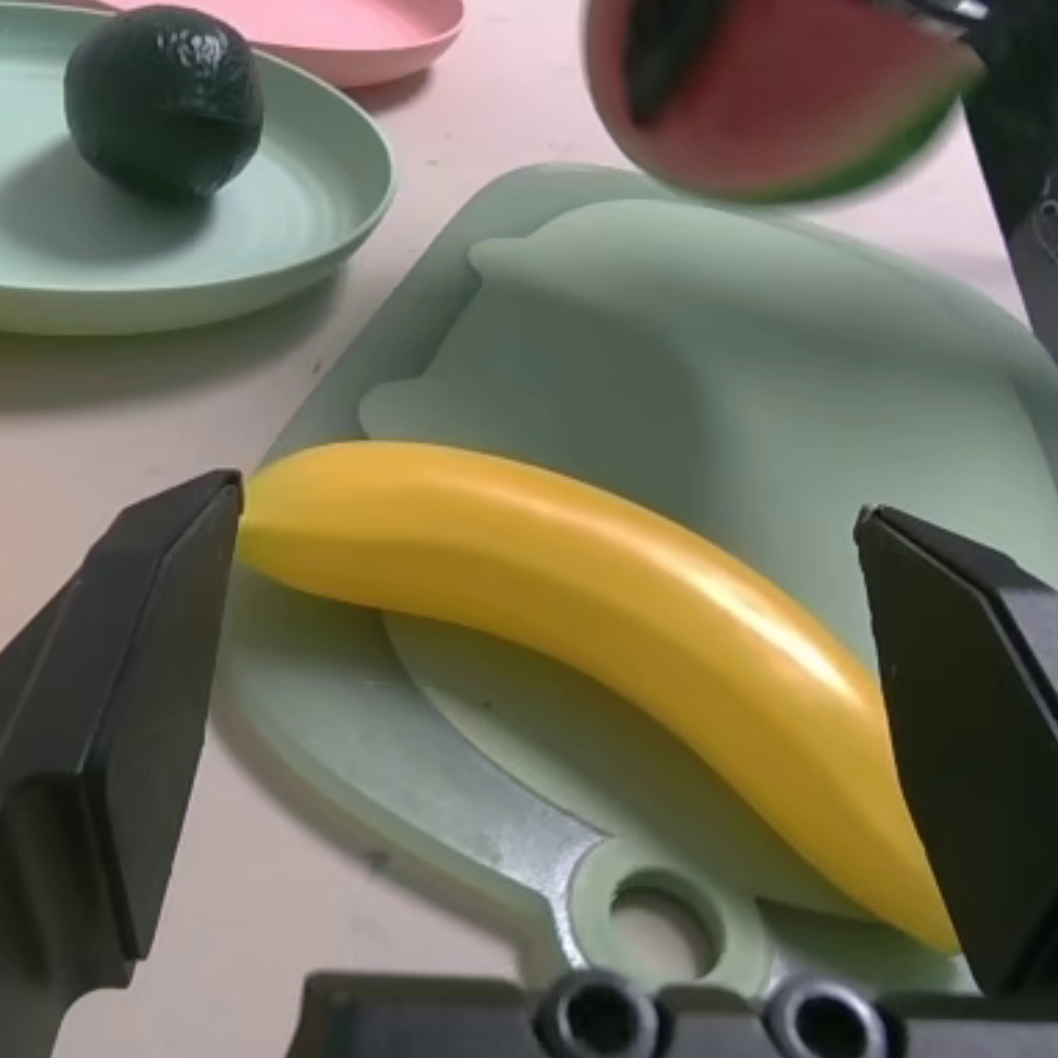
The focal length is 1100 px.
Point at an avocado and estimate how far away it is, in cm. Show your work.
Pixel: (162, 84)
Opposite edges: (65, 103), (261, 103)
Apparent size = 261 - 65 = 196 px
Real size ≈ 5.5 cm
Depth = focal length × real size / apparent size = 1100 × 5.5 / 196 = 30.9 cm
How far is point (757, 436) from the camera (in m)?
0.300
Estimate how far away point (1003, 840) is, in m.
0.091
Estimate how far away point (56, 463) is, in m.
0.240
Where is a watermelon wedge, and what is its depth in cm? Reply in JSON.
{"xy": [821, 90], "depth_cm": 28.8}
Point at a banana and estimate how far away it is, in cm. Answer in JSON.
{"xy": [510, 549], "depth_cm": 19.4}
